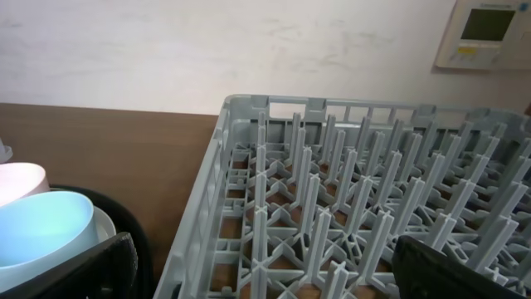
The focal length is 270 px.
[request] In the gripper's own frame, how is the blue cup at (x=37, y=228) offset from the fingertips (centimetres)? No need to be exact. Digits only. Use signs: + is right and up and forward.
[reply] -18, -7, 9
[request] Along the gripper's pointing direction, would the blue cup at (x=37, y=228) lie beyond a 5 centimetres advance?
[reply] yes
